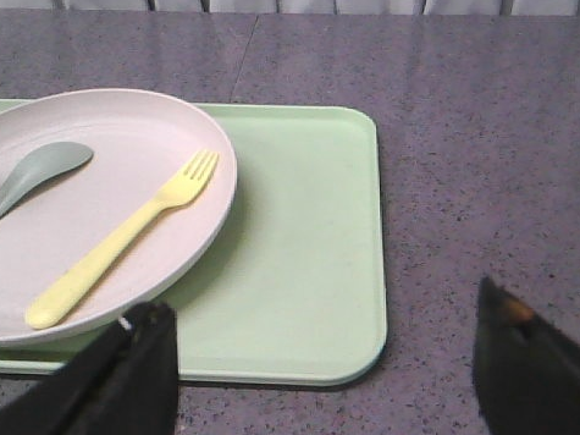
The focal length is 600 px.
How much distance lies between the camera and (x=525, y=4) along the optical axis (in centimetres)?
65.9

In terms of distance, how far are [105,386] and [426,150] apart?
41.5cm

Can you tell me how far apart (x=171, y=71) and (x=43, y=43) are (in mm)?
162

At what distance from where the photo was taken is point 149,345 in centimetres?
10.2

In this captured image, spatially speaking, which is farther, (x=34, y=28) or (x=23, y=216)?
(x=34, y=28)

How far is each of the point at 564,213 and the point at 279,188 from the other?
199 millimetres

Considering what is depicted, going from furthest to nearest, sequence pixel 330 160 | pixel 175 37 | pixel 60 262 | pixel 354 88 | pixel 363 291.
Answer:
pixel 175 37 → pixel 354 88 → pixel 330 160 → pixel 60 262 → pixel 363 291

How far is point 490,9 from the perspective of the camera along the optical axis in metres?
0.67

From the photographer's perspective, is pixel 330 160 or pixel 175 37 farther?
pixel 175 37

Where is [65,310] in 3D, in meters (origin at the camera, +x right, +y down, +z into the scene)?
(-0.127, 0.052, 0.351)

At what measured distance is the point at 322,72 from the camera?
0.58 metres

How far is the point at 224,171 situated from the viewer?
423mm

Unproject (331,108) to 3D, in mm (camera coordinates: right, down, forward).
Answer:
(35, -92, 501)

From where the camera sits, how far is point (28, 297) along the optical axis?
36.7 centimetres

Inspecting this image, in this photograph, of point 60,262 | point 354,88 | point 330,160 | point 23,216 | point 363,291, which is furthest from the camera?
point 354,88

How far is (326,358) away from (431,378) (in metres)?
0.06

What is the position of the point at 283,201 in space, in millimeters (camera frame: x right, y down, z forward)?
(-4, -12, 427)

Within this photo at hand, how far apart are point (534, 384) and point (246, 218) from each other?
333 mm

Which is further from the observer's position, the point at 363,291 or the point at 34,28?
the point at 34,28

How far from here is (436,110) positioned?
1.700 ft

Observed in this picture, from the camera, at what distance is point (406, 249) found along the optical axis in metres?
0.39

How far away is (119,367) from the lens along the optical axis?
92mm

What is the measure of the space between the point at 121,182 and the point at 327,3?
1.204ft
